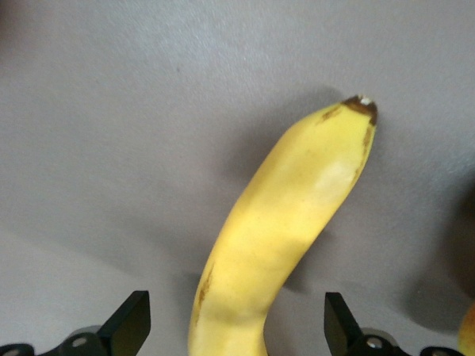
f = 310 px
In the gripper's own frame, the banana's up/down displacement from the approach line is 8 centimeters up.
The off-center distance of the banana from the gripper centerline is 3 centimeters right.
